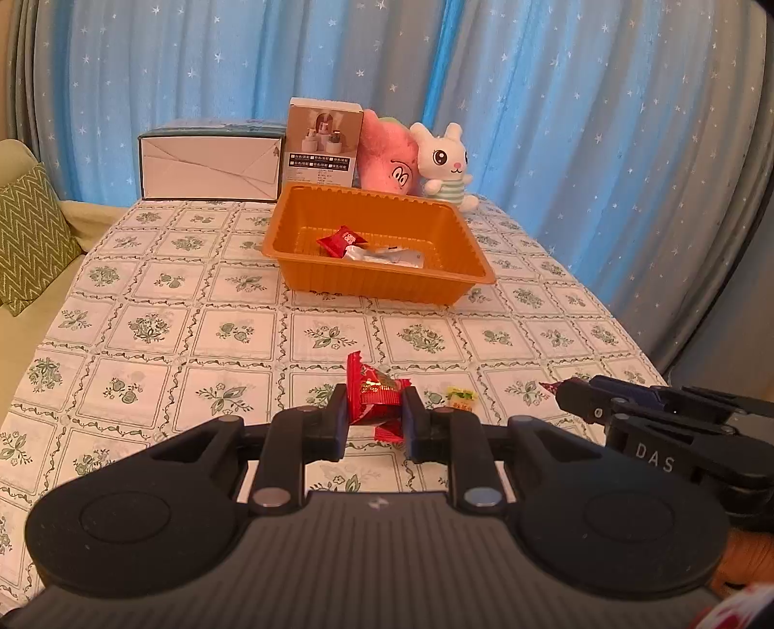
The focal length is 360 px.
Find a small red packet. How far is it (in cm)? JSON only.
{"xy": [341, 241], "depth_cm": 49.6}
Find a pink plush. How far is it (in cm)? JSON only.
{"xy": [387, 159], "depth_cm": 65.3}
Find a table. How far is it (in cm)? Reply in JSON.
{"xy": [145, 300], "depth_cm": 36.5}
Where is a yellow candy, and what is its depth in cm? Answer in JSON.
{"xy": [460, 395], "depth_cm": 33.8}
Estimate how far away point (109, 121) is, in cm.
82.6
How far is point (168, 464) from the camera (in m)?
0.06
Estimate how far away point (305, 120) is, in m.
0.57
